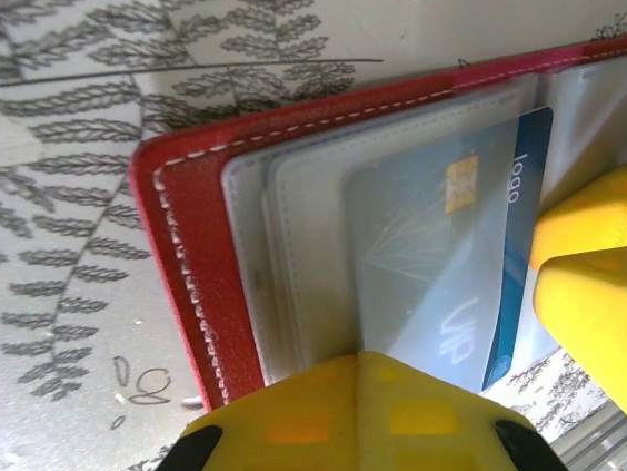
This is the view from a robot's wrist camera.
Prompt: Depth to the grey card at (x=424, y=249), please.
Response: Estimated at 9.2 centimeters.

Prompt: The grey card at (x=424, y=249) is to the right of the end effector, true? Answer yes or no.
Response: yes

Prompt: In the wrist-mounted camera's picture, how far above or below the tool's aim does the grey card at (x=424, y=249) appear?
Response: Offset is 2.5 centimeters up.

